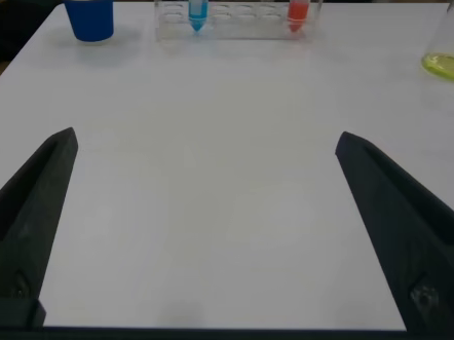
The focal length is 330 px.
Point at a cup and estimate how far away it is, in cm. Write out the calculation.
Pixel: (93, 4)
Endpoints: (66, 6), (112, 5)
Span in the image = √((112 − 66)² + (6 − 5)²) = 46 px
Real span ≈ 6.3 cm
Distance = focal length × real span ÷ span in the image = 330 × 6.3 ÷ 46 = 45.2 cm
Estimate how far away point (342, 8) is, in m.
0.599
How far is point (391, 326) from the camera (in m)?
0.210
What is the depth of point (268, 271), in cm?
23.7
